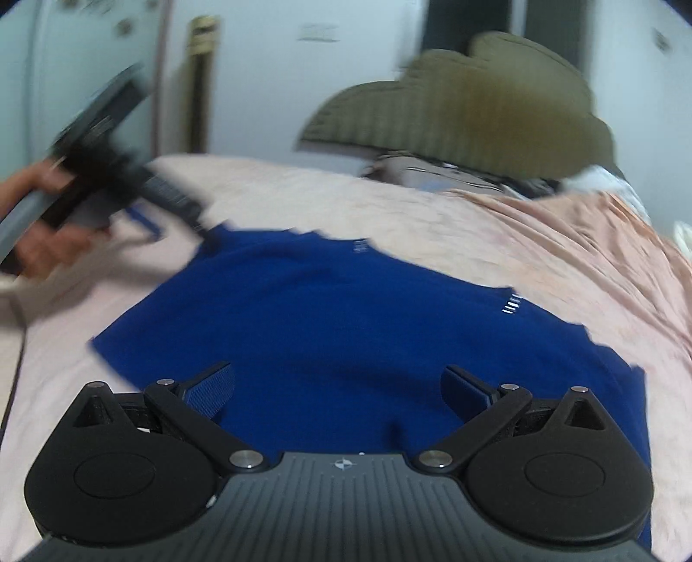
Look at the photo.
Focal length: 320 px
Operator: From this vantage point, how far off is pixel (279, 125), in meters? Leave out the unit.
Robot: 1.312
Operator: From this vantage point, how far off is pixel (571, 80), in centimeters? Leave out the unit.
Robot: 109.9
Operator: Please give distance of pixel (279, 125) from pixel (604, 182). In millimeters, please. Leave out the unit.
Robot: 1294
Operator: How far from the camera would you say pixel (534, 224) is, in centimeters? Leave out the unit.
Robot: 54.1
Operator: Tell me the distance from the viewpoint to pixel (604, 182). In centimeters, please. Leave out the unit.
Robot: 62.1
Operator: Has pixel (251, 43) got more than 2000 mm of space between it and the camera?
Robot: No
